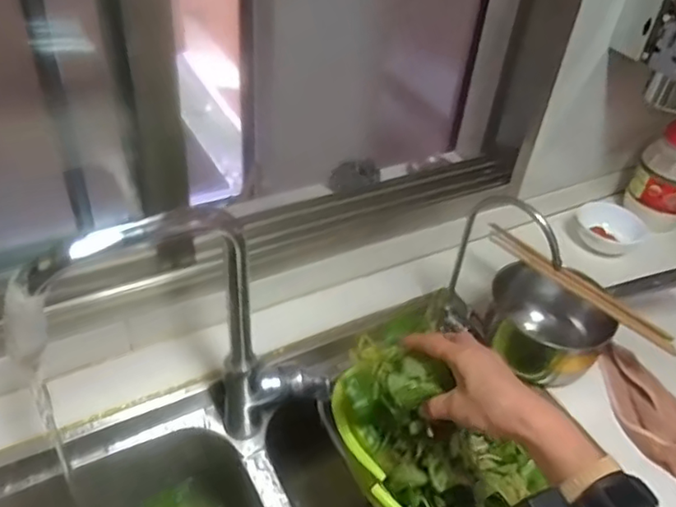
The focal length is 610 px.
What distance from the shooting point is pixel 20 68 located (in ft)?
5.19

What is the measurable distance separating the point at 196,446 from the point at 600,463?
546 mm

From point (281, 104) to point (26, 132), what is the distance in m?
0.71

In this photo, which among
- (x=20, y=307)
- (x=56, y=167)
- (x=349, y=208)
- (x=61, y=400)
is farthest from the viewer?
(x=56, y=167)

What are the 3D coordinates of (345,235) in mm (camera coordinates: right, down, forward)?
(13, -30, 1034)

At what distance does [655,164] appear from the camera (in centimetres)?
102.4

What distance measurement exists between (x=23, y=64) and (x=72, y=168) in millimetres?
312

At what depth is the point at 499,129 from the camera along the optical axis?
0.97 m

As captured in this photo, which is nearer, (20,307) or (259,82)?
(20,307)

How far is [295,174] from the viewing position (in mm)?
1891

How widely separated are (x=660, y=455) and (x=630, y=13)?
59.2 centimetres

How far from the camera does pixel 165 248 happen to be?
73.4cm

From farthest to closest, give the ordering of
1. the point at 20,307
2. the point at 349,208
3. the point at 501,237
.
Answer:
the point at 349,208 → the point at 501,237 → the point at 20,307

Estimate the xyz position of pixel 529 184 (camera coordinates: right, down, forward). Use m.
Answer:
(0.325, -0.117, 1.028)

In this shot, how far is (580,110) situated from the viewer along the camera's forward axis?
3.149 feet

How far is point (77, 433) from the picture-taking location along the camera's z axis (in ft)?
2.30

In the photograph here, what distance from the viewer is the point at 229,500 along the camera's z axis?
79.8 cm

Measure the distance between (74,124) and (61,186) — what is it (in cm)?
19.7

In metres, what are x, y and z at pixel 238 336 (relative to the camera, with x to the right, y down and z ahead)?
(-0.103, 0.086, 0.634)

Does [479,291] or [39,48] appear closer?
[479,291]

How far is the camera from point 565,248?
3.509 ft

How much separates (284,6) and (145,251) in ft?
3.60
